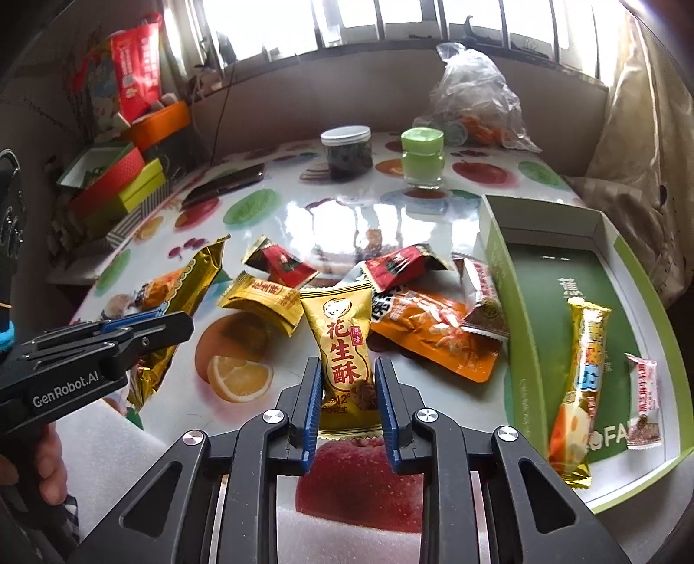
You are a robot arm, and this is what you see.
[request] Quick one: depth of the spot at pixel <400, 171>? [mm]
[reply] 337 millimetres
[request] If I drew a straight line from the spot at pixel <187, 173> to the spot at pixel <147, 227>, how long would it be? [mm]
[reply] 307 millimetres
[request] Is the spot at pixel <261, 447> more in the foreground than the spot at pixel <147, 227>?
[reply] yes
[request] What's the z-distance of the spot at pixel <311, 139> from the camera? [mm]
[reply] 531 millimetres
